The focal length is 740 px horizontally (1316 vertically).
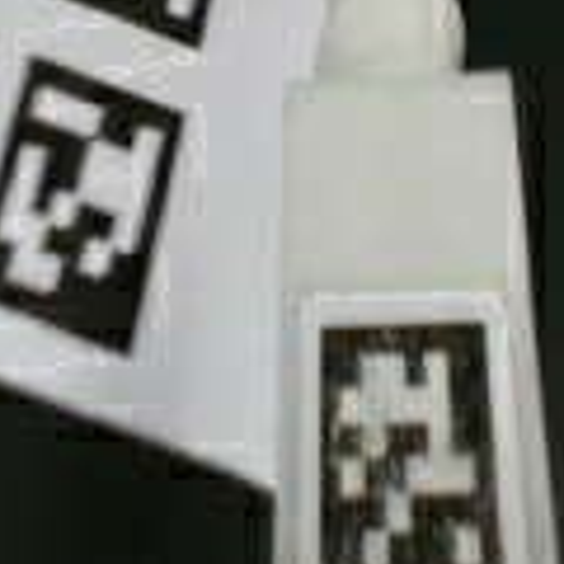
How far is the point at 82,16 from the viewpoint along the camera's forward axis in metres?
0.237

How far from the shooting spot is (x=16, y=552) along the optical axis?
0.192m

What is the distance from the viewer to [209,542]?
192 mm

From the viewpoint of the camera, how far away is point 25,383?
0.204 metres

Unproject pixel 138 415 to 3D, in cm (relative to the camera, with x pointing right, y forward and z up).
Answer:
(-3.7, 20.1, -2.0)

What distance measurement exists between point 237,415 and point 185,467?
1.5 cm

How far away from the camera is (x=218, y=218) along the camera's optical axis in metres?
0.216

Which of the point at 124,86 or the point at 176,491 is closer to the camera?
the point at 176,491

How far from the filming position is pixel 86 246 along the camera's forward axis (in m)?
0.215

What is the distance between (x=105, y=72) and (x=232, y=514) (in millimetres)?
88

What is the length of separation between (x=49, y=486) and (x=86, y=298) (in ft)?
0.100

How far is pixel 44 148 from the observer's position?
22.4 centimetres

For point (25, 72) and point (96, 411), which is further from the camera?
point (25, 72)

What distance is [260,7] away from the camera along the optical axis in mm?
238

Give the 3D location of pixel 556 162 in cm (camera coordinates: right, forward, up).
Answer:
(8.4, 22.0, 2.1)

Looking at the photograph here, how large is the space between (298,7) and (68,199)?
3.02 inches

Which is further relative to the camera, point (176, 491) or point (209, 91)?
point (209, 91)

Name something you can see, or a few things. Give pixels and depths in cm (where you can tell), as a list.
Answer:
- marker board (44, 86): 23.0 cm
- held leg (406, 321)
